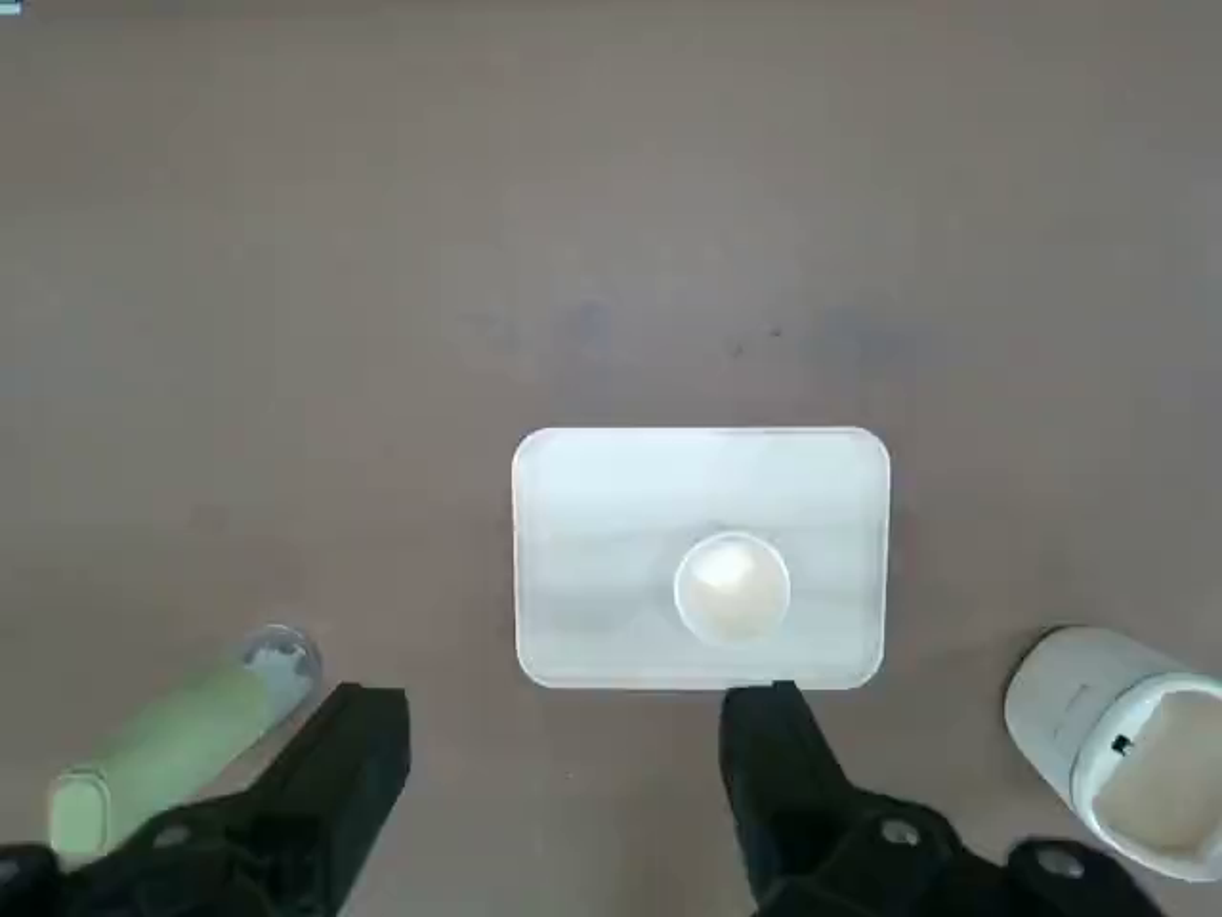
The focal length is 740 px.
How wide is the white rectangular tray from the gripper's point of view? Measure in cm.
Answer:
~30.3 centimetres
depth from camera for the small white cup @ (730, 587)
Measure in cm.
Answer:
~61.0 centimetres
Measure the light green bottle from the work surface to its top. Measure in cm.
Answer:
~22.0 centimetres
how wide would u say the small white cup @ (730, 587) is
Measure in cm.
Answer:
~9.4 centimetres
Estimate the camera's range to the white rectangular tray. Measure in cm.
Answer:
~61.0 centimetres
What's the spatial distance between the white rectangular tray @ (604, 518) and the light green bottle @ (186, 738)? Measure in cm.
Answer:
~33.4 centimetres
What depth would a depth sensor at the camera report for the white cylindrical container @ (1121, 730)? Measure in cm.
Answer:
~48.2 centimetres
